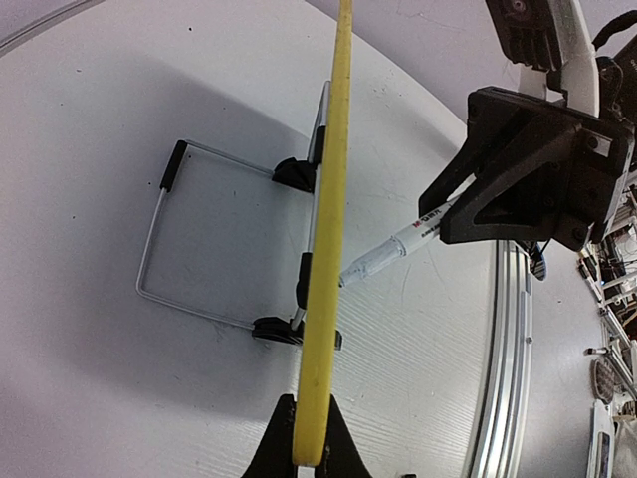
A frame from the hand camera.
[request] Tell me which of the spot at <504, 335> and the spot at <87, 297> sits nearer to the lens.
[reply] spot at <87, 297>
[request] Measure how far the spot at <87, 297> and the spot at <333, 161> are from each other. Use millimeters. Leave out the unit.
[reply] 226
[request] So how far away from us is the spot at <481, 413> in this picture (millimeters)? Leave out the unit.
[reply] 337
